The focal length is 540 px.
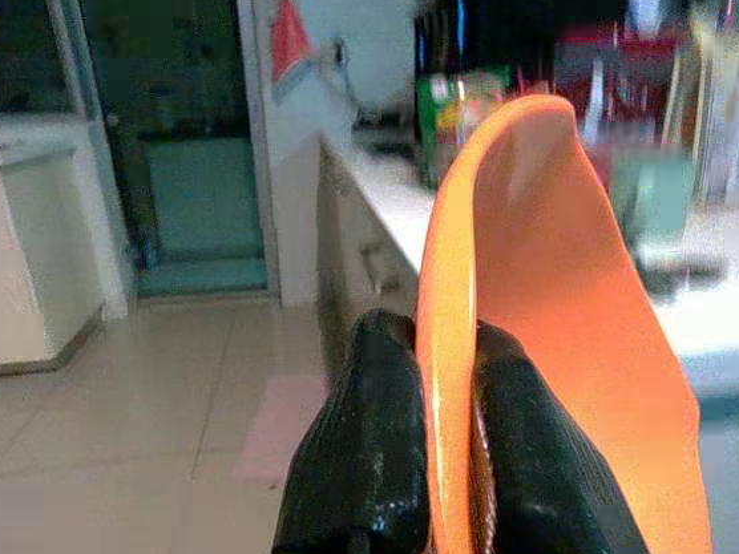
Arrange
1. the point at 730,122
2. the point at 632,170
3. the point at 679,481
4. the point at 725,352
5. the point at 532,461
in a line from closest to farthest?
the point at 532,461
the point at 679,481
the point at 725,352
the point at 632,170
the point at 730,122

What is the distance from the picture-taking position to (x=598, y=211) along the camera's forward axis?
16.0cm

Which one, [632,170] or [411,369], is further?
[632,170]

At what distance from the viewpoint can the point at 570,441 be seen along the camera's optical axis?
6.1 centimetres

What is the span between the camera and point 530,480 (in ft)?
0.186

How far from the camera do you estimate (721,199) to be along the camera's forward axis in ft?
2.029

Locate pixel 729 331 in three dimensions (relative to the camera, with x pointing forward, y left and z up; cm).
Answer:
(32.5, -22.2, -3.4)

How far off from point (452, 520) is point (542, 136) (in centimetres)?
9.6

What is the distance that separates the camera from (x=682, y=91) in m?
0.658

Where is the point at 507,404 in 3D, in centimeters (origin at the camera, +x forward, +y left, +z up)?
(6.4, -1.7, -1.5)

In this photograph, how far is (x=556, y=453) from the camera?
0.194 feet

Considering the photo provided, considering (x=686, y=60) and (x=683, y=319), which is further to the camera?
(x=686, y=60)

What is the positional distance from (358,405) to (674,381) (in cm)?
17.0

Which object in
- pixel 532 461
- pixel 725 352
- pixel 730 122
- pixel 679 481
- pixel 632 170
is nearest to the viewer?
pixel 532 461

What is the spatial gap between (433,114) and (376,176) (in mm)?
173

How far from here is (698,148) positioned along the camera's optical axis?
0.647 meters

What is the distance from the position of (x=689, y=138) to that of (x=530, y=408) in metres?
0.724

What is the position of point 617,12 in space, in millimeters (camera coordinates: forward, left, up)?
(867, -399, 426)

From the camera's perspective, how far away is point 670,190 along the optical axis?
20.55 inches

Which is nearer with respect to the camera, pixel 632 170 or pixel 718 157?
pixel 632 170

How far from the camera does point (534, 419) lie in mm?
62

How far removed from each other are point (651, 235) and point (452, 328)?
1.632ft

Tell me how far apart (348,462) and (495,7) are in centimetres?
88.9
